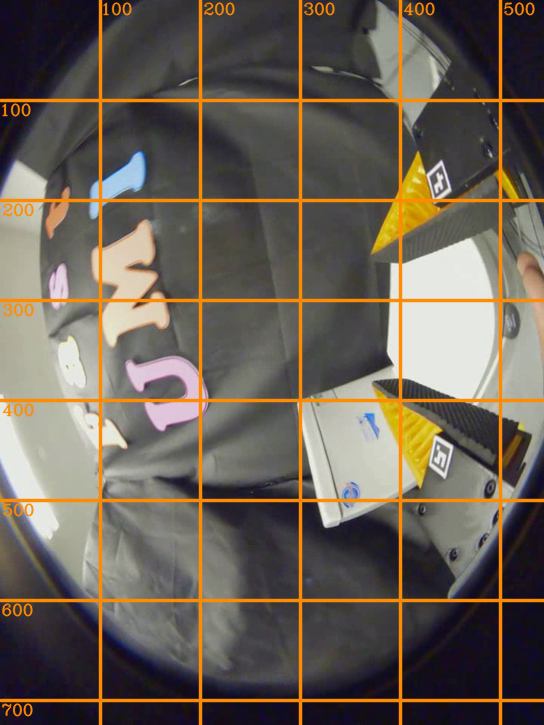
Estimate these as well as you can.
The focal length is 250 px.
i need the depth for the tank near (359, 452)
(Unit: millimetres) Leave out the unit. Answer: 481
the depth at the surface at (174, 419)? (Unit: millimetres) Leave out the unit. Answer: 857
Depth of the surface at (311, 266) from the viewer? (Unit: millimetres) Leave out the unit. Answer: 673
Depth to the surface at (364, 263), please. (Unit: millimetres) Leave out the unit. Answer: 664
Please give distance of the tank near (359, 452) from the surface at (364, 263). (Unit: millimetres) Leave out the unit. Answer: 543
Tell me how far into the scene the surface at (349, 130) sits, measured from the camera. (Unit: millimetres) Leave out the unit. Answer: 476
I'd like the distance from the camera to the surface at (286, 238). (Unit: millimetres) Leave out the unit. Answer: 643
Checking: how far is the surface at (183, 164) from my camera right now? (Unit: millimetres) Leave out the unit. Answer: 527
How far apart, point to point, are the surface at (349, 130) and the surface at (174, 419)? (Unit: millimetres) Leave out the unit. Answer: 1226
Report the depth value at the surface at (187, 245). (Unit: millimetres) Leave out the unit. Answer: 623
